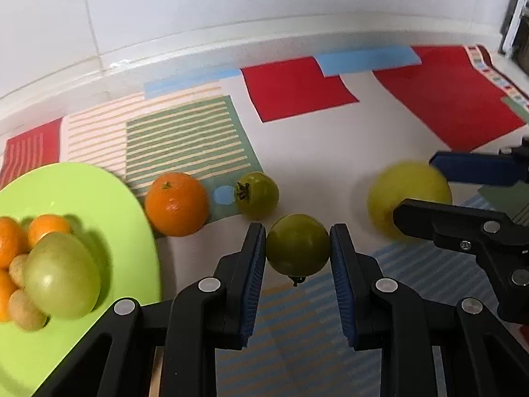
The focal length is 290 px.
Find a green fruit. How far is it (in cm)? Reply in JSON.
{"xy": [299, 249], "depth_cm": 11.3}
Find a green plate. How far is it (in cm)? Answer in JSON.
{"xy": [131, 257], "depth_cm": 14.0}
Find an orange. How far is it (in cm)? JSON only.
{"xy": [177, 205], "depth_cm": 15.6}
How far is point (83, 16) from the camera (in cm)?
19.6
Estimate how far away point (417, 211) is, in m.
0.120
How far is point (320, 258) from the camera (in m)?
0.115
